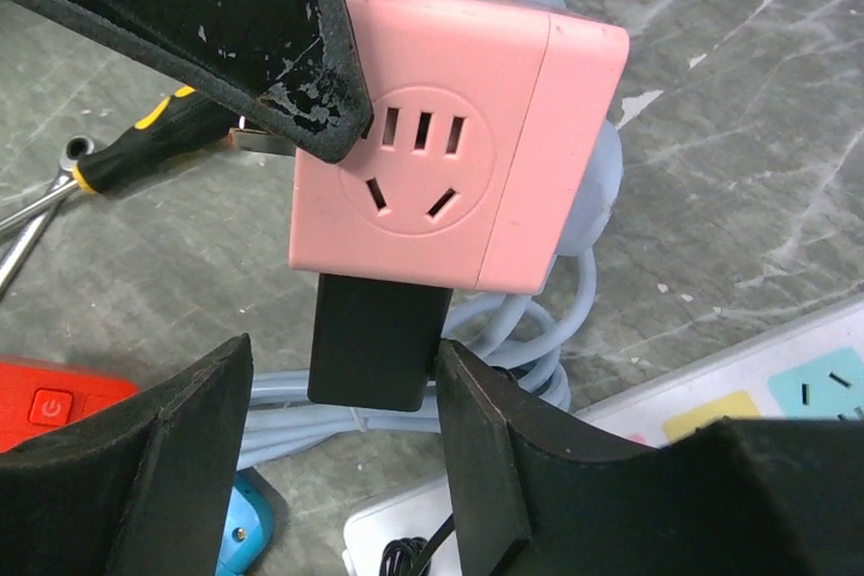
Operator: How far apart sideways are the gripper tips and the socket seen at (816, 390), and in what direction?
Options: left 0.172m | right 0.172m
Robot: right 0.172m
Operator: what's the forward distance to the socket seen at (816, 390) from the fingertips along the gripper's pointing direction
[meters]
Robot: 0.011m
